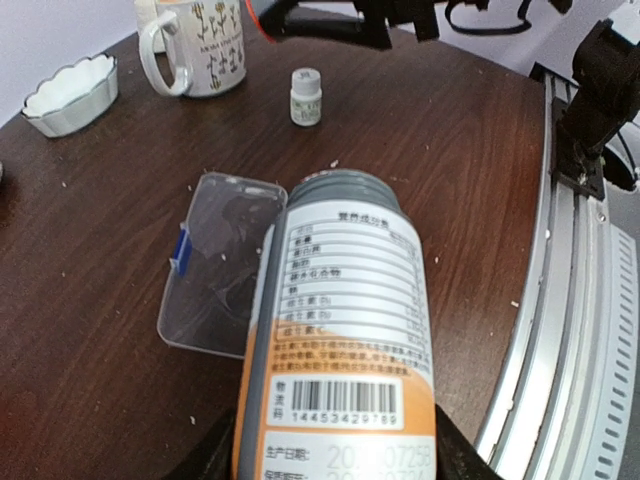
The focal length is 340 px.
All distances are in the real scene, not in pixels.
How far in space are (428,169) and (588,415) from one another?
0.793 ft

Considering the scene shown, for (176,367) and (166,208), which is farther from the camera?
(166,208)

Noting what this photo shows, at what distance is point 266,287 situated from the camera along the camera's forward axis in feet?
0.270

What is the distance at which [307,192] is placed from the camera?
96 mm

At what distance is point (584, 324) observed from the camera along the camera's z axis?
0.681ft

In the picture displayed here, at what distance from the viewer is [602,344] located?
199 mm

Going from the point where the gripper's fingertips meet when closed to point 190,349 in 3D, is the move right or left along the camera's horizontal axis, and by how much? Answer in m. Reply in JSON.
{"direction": "left", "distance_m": 0.088}

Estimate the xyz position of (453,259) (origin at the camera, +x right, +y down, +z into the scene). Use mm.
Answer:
(92, 7, 237)

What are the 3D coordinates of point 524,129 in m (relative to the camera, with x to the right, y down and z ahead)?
(0.233, -0.144, 0.338)

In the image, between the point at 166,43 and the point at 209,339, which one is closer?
the point at 209,339

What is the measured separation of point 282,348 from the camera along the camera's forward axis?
6.9cm

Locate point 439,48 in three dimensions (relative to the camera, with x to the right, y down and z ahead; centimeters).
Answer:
(17.2, -31.4, 44.1)

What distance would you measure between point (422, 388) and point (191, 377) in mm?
164

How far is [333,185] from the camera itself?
9.3 centimetres

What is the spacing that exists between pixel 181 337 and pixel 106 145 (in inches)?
9.53

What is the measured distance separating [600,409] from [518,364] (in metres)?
0.083

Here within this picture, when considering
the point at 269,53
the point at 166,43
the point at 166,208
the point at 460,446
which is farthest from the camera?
the point at 269,53

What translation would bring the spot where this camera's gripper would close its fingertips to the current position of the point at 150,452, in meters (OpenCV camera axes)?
(-0.108, 0.067, 0.064)

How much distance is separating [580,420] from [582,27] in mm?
566

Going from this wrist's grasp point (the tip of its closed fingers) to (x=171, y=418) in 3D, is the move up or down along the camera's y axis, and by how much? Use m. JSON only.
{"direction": "down", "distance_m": 0.048}

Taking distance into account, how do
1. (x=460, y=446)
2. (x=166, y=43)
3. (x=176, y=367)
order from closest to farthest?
(x=460, y=446) → (x=176, y=367) → (x=166, y=43)

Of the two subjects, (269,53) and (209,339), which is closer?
(209,339)

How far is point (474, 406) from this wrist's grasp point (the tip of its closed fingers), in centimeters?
13.3

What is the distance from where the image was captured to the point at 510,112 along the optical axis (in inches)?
13.98

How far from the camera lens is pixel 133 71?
384mm

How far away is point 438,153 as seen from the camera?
30.0 centimetres

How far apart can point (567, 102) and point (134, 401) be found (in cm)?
62.4
